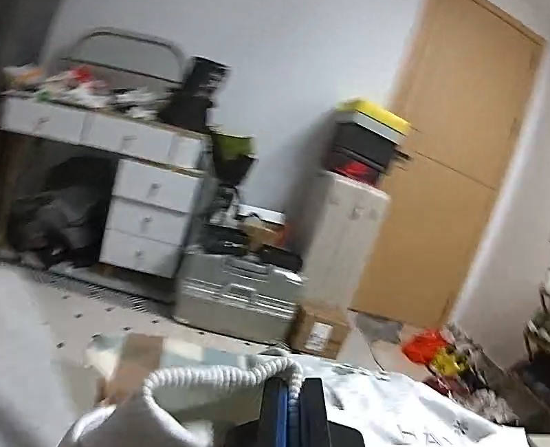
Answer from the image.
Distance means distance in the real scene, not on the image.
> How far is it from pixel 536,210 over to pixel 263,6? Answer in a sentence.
The 3D distance between pixel 536,210 and pixel 263,6 comes to 1.63 m.
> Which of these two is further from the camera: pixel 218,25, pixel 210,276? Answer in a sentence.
For pixel 218,25 versus pixel 210,276, the deeper object is pixel 218,25.
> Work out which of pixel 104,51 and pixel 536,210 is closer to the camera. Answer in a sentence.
Of pixel 104,51 and pixel 536,210, nearest the camera position is pixel 104,51.
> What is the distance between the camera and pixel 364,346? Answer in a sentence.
The distance between the lens and pixel 364,346 is 1.60 m.
